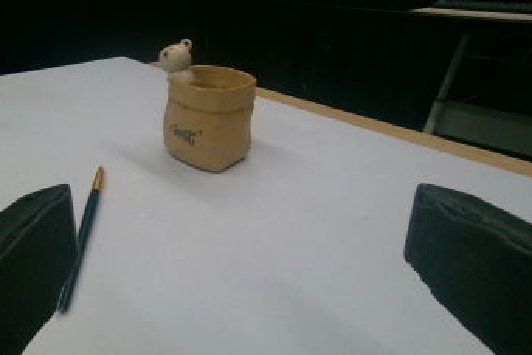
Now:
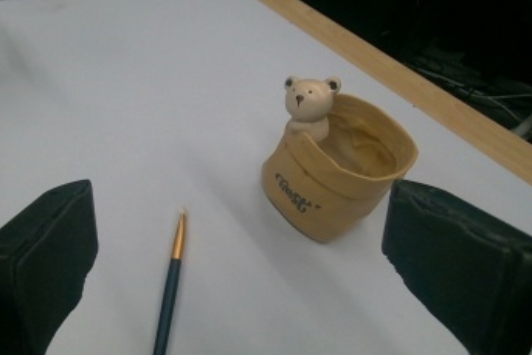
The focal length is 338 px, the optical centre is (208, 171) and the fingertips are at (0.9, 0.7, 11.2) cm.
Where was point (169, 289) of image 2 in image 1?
[89, 207]
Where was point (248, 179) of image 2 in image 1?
[156, 150]
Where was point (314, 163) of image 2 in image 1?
[185, 95]
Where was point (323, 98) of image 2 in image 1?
[181, 52]
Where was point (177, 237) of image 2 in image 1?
[96, 179]
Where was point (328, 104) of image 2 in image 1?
[186, 56]
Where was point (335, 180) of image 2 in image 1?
[202, 100]
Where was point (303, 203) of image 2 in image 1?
[190, 136]
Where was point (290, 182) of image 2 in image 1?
[178, 122]
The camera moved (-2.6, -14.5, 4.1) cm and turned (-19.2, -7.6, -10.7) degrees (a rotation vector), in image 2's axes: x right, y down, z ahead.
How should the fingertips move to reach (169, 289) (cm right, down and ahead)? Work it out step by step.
Match in image 1: (89, 207)
Lens distortion: small
With the camera's turn undone = (89, 207) rotated by (19.2, 7.6, 10.7) degrees = (141, 75)
Shift in y = 75 - 289 = -214 px
Pixels from centre = 75 - 171 = -96 px
Depth = (focal length * move down - pixels from centre * move ahead) / shift = (338 * (-14.5) - (-96) * 4.1) / (-214) = (-4901 - (-393.6)) / (-214) = -4507.4 / (-214) = 21.1 cm
Right of the camera = (x - centre x) * depth / focal length = (169 - 208) * 21.1 / 338 = -2.4 cm
Down from the camera = (y - centre y) * depth / focal length = (289 - 171) * 21.1 / 338 = 7.4 cm
From the fingertips = (right, down, depth) - fingertips = (-2.4, 7.4, 21.1) - (0.9, 0.7, 11.2) = (-3.3, 6.7, 9.9) cm
Is that point where the fingertips would close? no
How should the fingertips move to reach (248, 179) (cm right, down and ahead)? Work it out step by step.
Match in image 1: (156, 150)
Lens distortion: small
With the camera's turn undone = (156, 150) rotated by (19.2, 7.6, 10.7) degrees = (215, 25)
Shift in y = 25 - 179 = -154 px
Pixels from centre = 25 - 171 = -146 px
Depth = (focal length * move down - pixels from centre * move ahead) / shift = (338 * (-14.5) - (-146) * 4.1) / (-154) = (-4901 - (-598.6)) / (-154) = -4302.4 / (-154) = 27.9 cm
Right of the camera = (x - centre x) * depth / focal length = (248 - 208) * 27.9 / 338 = 3.3 cm
Down from the camera = (y - centre y) * depth / focal length = (179 - 171) * 27.9 / 338 = 0.7 cm
From the fingertips = (right, down, depth) - fingertips = (3.3, 0.7, 27.9) - (0.9, 0.7, 11.2) = (2.4, 0.0, 16.7) cm
Is that point where the fingertips would close? no
